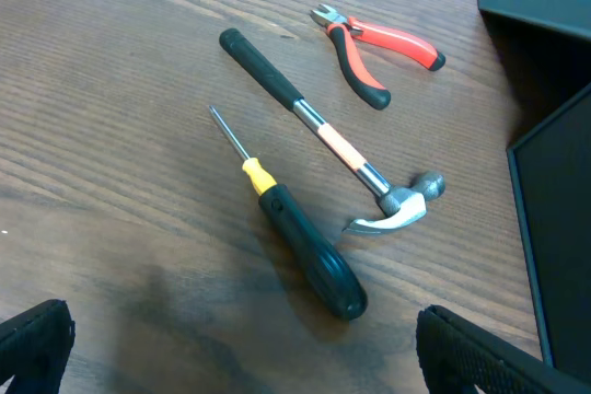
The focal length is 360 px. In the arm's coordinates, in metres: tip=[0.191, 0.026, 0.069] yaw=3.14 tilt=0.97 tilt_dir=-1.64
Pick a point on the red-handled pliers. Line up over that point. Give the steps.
Red-handled pliers: pixel (345, 27)
Spot straight below the gripper: (226, 353)
Offset right in the image: about 0.082 m
Offset up in the image: about 0.228 m
Image right, in the arm's axes = (cos(yaw), sin(yaw)) = (cos(3.14), sin(3.14)) = (-1.000, 0.002)
Image up, in the arm's axes = (-sin(yaw), cos(yaw)) = (-0.002, -1.000)
Move = offset right * image right + offset up * image up = 0.082 * (-1.000, 0.002) + 0.228 * (-0.002, -1.000) = (-0.082, -0.228) m
Goal = tip + move = (0.191, 0.026) + (-0.082, -0.228) = (0.109, -0.202) m
Length of the move = sqrt((-0.082)^2 + (-0.228)^2) = 0.242 m
Lined up to begin with (within 0.02 m)? 0.242 >= 0.02, so no
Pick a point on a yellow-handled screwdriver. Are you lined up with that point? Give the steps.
Yellow-handled screwdriver: pixel (327, 271)
Spot straight below the gripper: (226, 353)
Offset right in the image: about 0.046 m
Offset up in the image: about 0.035 m
Image right, in the arm's axes = (cos(yaw), sin(yaw)) = (cos(3.14), sin(3.14)) = (-1.000, 0.002)
Image up, in the arm's axes = (-sin(yaw), cos(yaw)) = (-0.002, -1.000)
Move = offset right * image right + offset up * image up = 0.046 * (-1.000, 0.002) + 0.035 * (-0.002, -1.000) = (-0.046, -0.035) m
Goal = tip + move = (0.191, 0.026) + (-0.046, -0.035) = (0.145, -0.009) m
Length of the move = sqrt((-0.046)^2 + (-0.035)^2) = 0.058 m
Lined up (within 0.02 m)? 0.058 >= 0.02, so no
